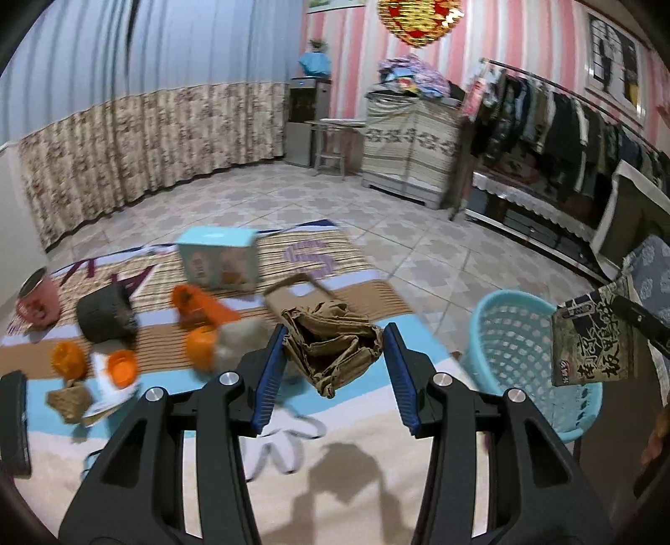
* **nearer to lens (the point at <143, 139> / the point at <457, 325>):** the point at <457, 325>
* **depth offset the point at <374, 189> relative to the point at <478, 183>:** 0.51 meters
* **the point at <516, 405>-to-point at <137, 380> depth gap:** 0.14 meters
